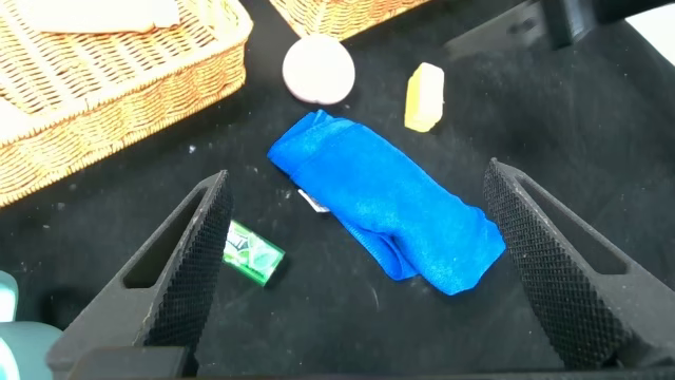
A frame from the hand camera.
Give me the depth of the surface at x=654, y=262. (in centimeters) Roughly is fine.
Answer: 38 centimeters
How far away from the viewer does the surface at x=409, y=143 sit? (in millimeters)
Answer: 359 millimeters
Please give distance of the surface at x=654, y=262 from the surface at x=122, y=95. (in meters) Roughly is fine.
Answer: 0.55 meters
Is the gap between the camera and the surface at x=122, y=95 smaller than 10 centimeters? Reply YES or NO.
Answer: NO
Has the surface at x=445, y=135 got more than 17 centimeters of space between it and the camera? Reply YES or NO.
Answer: YES
